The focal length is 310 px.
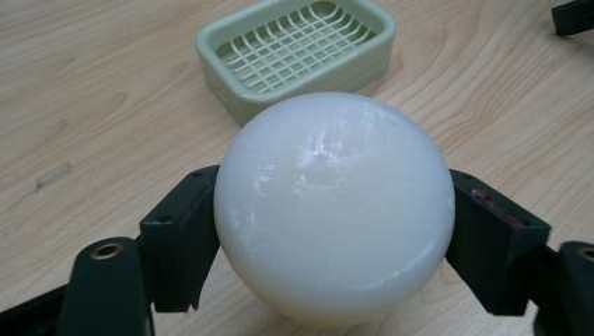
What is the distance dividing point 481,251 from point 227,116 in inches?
6.70

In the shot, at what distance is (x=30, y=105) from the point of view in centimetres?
21.4

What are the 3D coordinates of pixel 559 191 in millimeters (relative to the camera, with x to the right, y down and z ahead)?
(151, 13, 173)

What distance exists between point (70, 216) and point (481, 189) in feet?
0.656

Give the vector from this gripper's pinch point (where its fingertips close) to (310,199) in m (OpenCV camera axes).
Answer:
(-0.007, -0.001, -0.049)

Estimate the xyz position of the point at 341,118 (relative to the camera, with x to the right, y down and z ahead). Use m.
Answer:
(0.010, -0.012, 0.071)

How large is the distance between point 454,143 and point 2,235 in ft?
0.878

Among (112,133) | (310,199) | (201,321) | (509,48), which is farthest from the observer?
(509,48)

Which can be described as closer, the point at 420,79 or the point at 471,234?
the point at 471,234

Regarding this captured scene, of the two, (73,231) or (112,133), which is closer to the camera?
(73,231)

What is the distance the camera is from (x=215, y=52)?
0.672 ft

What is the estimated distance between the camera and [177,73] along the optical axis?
22.7cm

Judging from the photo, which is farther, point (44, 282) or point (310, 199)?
point (44, 282)

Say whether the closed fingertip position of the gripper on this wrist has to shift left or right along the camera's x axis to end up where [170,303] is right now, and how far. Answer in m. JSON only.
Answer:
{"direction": "left", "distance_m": 0.039}

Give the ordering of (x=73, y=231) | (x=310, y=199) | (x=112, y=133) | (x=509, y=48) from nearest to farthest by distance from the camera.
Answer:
1. (x=310, y=199)
2. (x=73, y=231)
3. (x=112, y=133)
4. (x=509, y=48)

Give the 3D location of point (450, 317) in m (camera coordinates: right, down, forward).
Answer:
(0.072, 0.070, 0.142)

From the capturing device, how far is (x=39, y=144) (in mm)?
196

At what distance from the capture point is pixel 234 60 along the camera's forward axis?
210 mm

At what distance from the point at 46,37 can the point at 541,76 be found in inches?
15.34

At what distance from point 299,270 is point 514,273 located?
0.154 ft

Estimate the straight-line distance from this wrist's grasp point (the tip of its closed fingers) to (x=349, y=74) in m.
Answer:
0.108

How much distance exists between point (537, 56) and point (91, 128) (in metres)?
0.326

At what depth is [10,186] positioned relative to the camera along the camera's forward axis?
0.181 m

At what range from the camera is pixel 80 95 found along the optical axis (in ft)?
0.713

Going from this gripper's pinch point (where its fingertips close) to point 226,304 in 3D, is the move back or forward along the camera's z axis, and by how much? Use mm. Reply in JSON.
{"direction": "forward", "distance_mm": 34}

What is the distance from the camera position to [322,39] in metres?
0.222

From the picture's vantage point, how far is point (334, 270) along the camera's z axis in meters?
0.060
